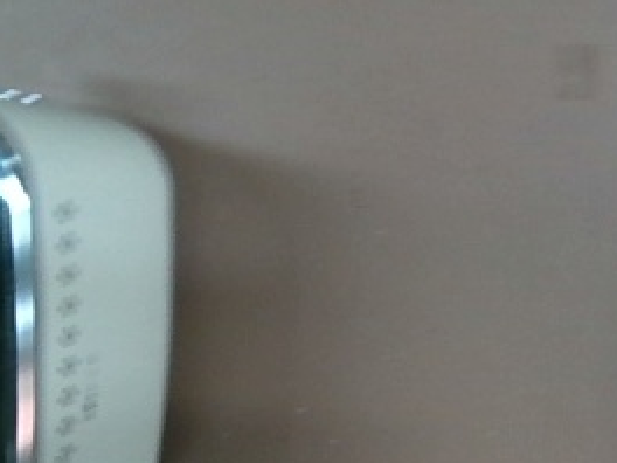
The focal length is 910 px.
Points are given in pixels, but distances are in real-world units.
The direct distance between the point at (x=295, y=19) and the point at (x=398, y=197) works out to 11cm.
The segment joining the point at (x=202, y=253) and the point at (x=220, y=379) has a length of 8cm.
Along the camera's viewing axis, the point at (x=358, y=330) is 53cm out.
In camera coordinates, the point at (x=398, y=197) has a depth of 52cm.
